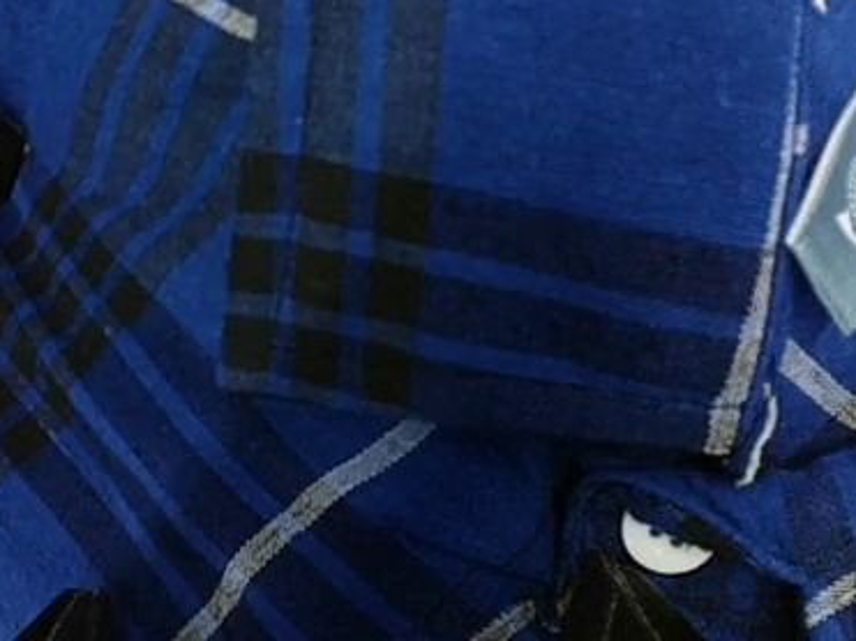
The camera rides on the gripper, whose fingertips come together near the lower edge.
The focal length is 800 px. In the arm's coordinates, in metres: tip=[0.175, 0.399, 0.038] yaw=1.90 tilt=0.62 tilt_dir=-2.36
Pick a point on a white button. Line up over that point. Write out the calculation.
White button: pixel (656, 552)
Where the gripper would land: (340, 632)
Gap right in the picture ≈ 0.039 m
Gap up in the picture ≈ 0.014 m
Picture right, in the arm's axes = (cos(yaw), sin(yaw)) = (cos(1.90), sin(1.90)) = (-0.323, 0.946)
Picture up, in the arm's axes = (-sin(yaw), cos(yaw)) = (-0.946, -0.323)
Move = gap right · picture right + gap up · picture up = 0.039 · (-0.323, 0.946) + 0.014 · (-0.946, -0.323) = (-0.026, 0.032) m
Target = tip + move = (0.175, 0.399) + (-0.026, 0.032) = (0.149, 0.431) m
Distance to move = √((-0.026)² + 0.032²) = 0.041 m
Lined up to begin with (within 0.02 m)? 0.041 ≥ 0.02, so no
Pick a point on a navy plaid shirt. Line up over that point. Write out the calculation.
Navy plaid shirt: pixel (430, 26)
Where the gripper would land: (340, 632)
Gap right in the picture ≈ 0.017 m
Gap up in the picture ≈ 0.069 m
Picture right, in the arm's axes = (cos(yaw), sin(yaw)) = (cos(1.90), sin(1.90)) = (-0.323, 0.946)
Picture up, in the arm's axes = (-sin(yaw), cos(yaw)) = (-0.946, -0.323)
Move = gap right · picture right + gap up · picture up = 0.017 · (-0.323, 0.946) + 0.069 · (-0.946, -0.323) = (-0.071, -0.006) m
Target = tip + move = (0.175, 0.399) + (-0.071, -0.006) = (0.104, 0.393) m
Distance to move = √((-0.071)² + (-0.006)²) = 0.071 m
Lined up to begin with (within 0.02 m)? 0.071 ≥ 0.02, so no
